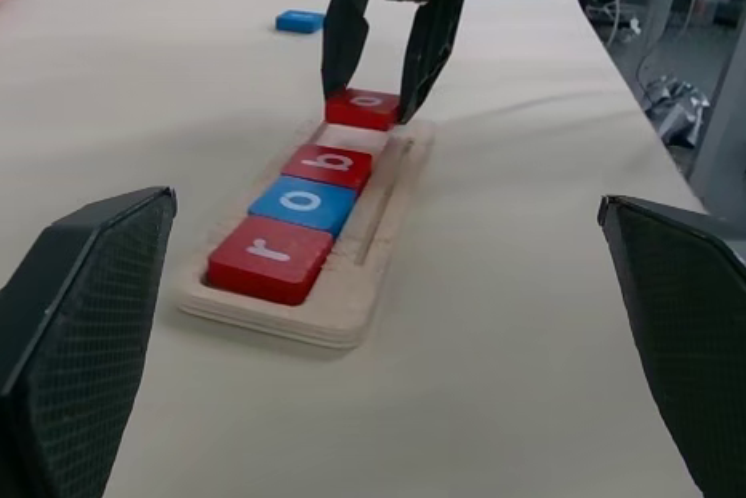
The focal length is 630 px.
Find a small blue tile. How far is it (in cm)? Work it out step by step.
Position in the image: (301, 202)
Edges: (264, 192), (348, 214)
Span in the image = √((348 - 264)² + (214 - 192)²) = 87 px
Real span ≈ 3.2 cm
Distance = focal length × real span / span in the image = 630 × 3.2 / 87 = 23.2 cm
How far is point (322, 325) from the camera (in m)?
0.175
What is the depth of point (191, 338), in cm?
18.1
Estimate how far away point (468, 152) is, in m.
0.290
